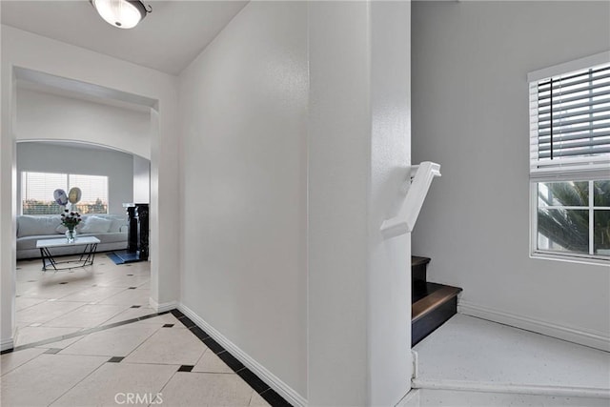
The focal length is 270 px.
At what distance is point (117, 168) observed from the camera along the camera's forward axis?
9297 mm

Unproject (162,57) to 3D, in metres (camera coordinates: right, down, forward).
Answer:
(-1.48, -1.52, 2.85)

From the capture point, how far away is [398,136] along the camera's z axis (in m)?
1.16

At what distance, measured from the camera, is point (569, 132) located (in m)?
1.79

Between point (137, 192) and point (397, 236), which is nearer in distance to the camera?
point (397, 236)

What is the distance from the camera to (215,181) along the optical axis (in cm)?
245

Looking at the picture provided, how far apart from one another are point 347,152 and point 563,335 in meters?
1.87

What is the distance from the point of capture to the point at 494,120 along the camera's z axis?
2025 mm

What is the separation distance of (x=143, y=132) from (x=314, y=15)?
539cm

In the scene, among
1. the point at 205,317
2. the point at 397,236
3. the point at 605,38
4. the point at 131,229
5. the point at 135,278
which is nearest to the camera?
the point at 397,236

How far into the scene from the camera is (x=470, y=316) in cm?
206

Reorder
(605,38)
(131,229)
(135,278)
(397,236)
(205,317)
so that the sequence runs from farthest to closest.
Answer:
(131,229) > (135,278) > (205,317) > (605,38) > (397,236)

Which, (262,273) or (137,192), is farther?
(137,192)

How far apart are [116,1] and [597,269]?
3.58 meters

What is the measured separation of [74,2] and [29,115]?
3.56m

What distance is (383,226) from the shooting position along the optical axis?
1063mm

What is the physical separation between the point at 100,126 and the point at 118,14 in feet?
12.8

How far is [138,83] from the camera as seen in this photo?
2.99 m

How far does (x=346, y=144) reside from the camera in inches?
43.6

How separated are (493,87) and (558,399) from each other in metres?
1.94

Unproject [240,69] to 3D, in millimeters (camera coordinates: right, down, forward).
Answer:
(-506, -1058, 2154)

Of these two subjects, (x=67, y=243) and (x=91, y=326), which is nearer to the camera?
(x=91, y=326)

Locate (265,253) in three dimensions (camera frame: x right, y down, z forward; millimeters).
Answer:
(-268, 335, 1853)
